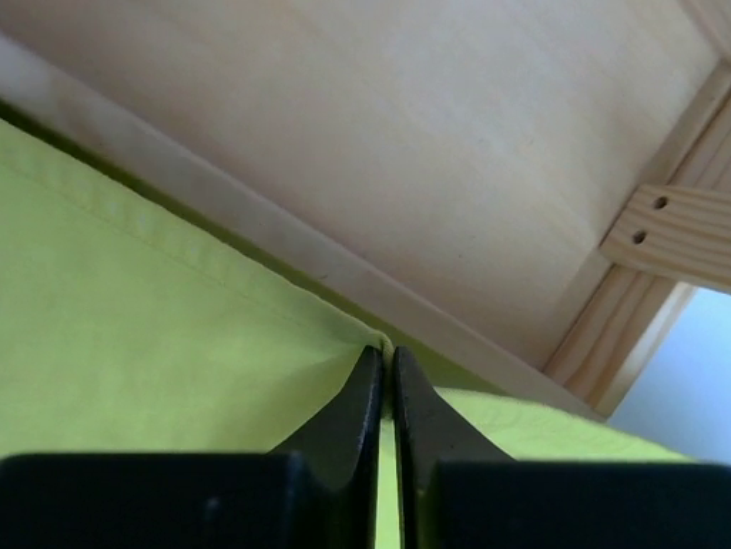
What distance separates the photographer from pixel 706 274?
0.824 ft

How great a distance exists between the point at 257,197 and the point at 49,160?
0.067 m

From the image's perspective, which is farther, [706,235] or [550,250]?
[550,250]

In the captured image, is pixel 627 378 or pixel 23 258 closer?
pixel 23 258

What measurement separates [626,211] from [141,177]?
0.252m

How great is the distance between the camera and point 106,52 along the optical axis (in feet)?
0.726

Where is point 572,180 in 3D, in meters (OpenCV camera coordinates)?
(0.112, -0.051, 0.299)

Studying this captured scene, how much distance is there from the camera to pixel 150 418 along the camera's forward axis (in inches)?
9.55

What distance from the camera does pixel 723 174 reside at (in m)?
0.290

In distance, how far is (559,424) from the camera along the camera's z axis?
0.195 meters

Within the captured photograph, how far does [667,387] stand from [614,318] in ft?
0.363

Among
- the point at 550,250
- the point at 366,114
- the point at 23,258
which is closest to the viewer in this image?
the point at 23,258

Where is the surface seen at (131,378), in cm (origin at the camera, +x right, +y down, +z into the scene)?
(-9.8, 4.4, 23.8)

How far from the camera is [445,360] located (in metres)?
0.253

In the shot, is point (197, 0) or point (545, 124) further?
point (545, 124)

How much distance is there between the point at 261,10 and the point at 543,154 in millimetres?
153

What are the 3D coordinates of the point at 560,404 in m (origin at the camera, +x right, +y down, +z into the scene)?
(0.101, 0.067, 0.281)

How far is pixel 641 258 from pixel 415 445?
250 mm

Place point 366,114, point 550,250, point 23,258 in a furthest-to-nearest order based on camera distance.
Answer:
point 550,250, point 366,114, point 23,258

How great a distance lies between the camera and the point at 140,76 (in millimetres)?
227

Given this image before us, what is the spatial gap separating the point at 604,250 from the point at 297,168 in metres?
0.180

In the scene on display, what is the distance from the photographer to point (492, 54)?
0.268m

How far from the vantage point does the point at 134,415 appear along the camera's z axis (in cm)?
24.2
